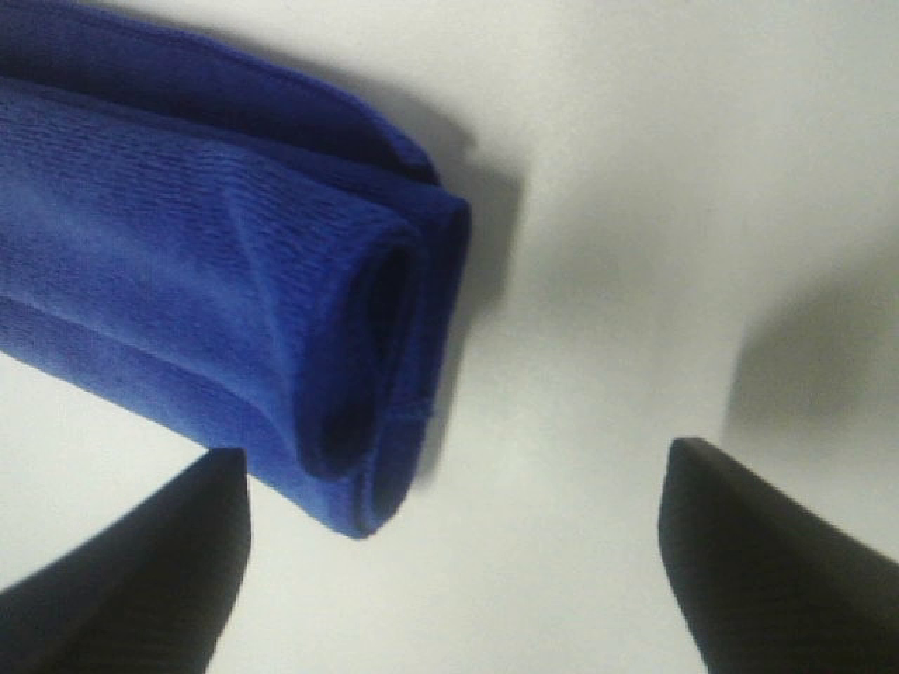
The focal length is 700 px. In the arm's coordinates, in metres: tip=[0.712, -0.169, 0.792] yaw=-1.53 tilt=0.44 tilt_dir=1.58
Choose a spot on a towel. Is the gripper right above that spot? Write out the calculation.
Towel: pixel (281, 295)
Spot straight below the gripper: (524, 397)
Gap right in the picture: about -0.032 m
Gap up in the picture: about 0.032 m
Picture right, in the arm's axes = (cos(yaw), sin(yaw)) = (cos(-1.53), sin(-1.53)) = (0.041, -0.999)
Picture up, in the arm's axes = (-sin(yaw), cos(yaw)) = (0.999, 0.041)
Move = gap right * picture right + gap up * picture up = -0.032 * (0.041, -0.999) + 0.032 * (0.999, 0.041) = (0.031, 0.033) m
Goal = tip + move = (0.712, -0.169) + (0.031, 0.033) = (0.743, -0.136) m
Distance to move = sqrt(0.031^2 + 0.033^2) = 0.045 m
Lined up (within 0.02 m)? 0.045 >= 0.02, so no
